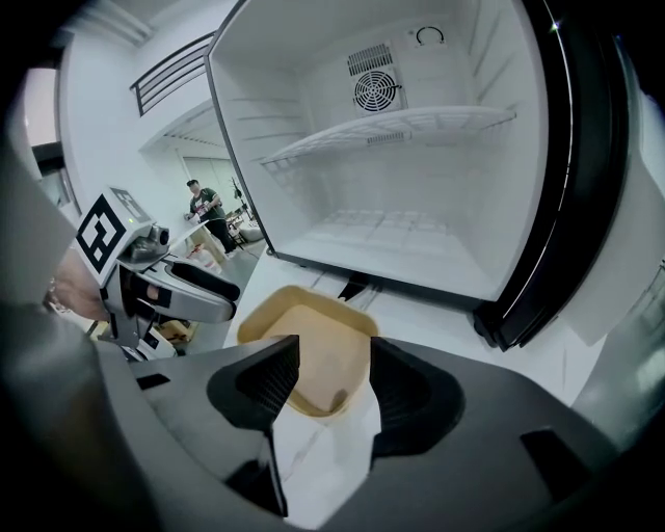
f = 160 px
- depth at the container located at 307,322 (mm): 218
- proximity winner the surface at 447,319 vs the surface at 378,122: surface at 378,122
- the surface at 295,163 distance from lens (mm): 308
- which farther the surface at 406,181 or the surface at 192,308: surface at 406,181
- the surface at 225,316 distance to camera (mm): 135
- the surface at 373,174 z-depth (mm): 314
